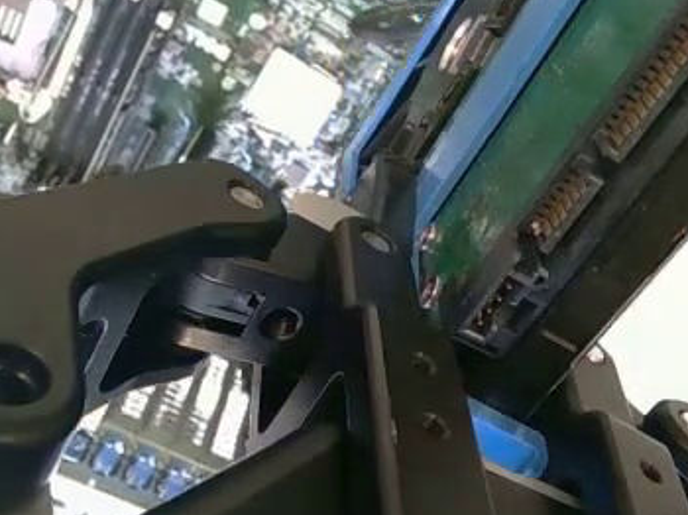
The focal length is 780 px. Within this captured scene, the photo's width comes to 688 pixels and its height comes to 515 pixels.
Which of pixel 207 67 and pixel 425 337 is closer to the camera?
pixel 425 337

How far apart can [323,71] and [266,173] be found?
0.077 m

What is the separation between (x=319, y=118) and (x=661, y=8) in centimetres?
39.2

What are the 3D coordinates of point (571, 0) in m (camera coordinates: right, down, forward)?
(0.034, -0.039, 0.115)

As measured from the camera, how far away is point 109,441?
47.0 cm

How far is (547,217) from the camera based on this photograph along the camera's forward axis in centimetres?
10.7

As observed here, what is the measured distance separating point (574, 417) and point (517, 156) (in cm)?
4.0

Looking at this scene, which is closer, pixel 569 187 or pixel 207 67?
pixel 569 187

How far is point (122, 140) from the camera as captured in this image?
49.8 cm

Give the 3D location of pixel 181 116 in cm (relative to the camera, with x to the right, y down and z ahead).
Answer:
(-9.8, -8.6, 48.7)

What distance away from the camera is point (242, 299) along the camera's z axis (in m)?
0.108

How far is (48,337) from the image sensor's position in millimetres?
74

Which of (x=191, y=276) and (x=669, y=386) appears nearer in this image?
(x=191, y=276)

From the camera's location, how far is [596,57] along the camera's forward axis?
106 millimetres

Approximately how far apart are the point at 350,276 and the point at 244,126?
1.304 feet

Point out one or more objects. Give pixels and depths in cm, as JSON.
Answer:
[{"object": "disk", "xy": [620, 81], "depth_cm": 9.9}]

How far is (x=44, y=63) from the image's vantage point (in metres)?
0.477

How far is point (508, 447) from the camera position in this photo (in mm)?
111
